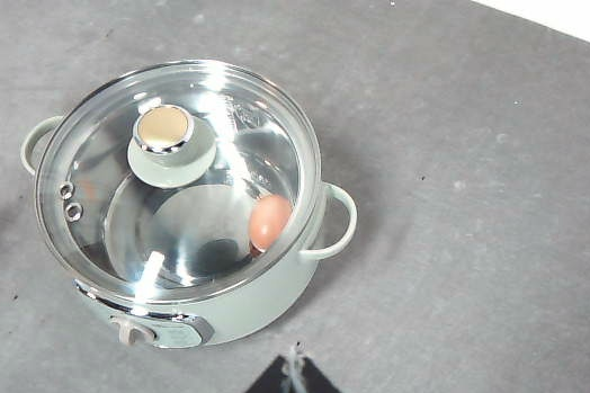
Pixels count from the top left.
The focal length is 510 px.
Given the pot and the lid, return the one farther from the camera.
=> The pot, by depth.
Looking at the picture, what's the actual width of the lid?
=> Close to 234 mm.
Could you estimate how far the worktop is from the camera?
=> Somewhere near 546 mm.
